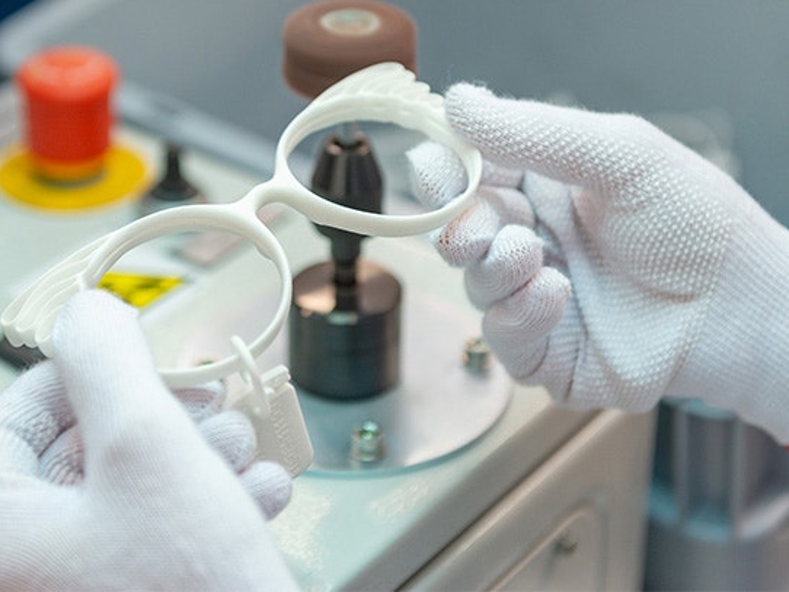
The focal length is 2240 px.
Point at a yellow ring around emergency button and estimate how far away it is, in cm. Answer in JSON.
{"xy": [70, 194], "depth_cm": 91.3}
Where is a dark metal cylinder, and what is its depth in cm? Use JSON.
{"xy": [345, 332], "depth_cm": 76.2}
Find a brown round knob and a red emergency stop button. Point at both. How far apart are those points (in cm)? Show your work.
Brown round knob: pixel (344, 41), depth: about 72.5 cm
Red emergency stop button: pixel (69, 111), depth: about 90.2 cm
Difference across the image: about 10.3 cm
Depth difference = 90.2 - 72.5 = 17.7 cm
Total distance = sqrt(difference across the image^2 + depth difference^2) = sqrt(10.3^2 + 17.7^2) = 20.5 cm
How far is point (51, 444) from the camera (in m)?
0.645
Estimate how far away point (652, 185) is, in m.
0.692
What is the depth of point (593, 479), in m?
0.811
